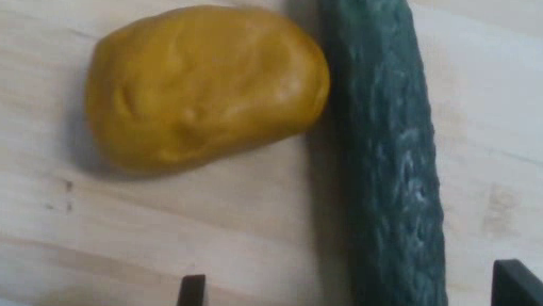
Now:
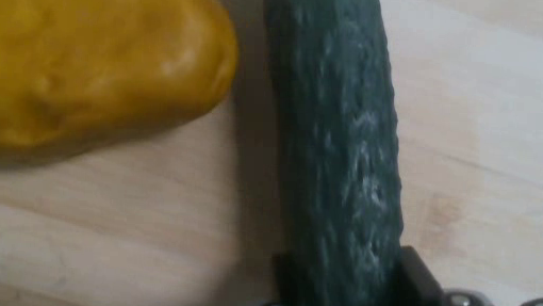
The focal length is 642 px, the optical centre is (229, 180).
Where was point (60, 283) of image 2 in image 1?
[190, 268]
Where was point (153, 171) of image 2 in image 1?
[258, 175]
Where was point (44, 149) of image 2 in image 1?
[185, 164]
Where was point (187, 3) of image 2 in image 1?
[294, 44]
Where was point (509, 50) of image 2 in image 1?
out of view
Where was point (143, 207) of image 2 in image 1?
[251, 205]
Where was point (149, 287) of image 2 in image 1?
[260, 269]
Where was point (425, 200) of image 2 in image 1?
[484, 191]
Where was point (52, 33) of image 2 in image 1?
[194, 75]
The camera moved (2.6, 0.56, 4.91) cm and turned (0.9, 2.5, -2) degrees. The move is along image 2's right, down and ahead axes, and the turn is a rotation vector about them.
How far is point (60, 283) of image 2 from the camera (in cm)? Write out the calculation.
Match in image 1: (190, 268)
Lens distortion: small
Corrected for the turn = (190, 268) rotated by (-0.9, -2.5, 2) degrees = (158, 277)
Shift in x = 158 - 60 = 98 px
Pixels from centre = 158 - 229 = -71 px
Depth = (focal length * move right - pixels from centre * move ahead) / shift = (642 * 2.6 - (-71) * 4.91) / 98 = (1669.2 - (-348.61)) / 98 = 2017.81 / 98 = 20.6 cm
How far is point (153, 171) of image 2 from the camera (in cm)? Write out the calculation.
Match in image 1: (258, 175)
Lens distortion: small
Corrected for the turn = (258, 175) rotated by (-0.9, -2.5, 2) degrees = (230, 186)
Shift in x = 230 - 153 = 77 px
Pixels from centre = 230 - 229 = 1 px
Depth = (focal length * move right - pixels from centre * move ahead) / shift = (642 * 2.6 - 1 * 4.91) / 77 = (1669.2 - 4.91) / 77 = 1664.29 / 77 = 21.6 cm
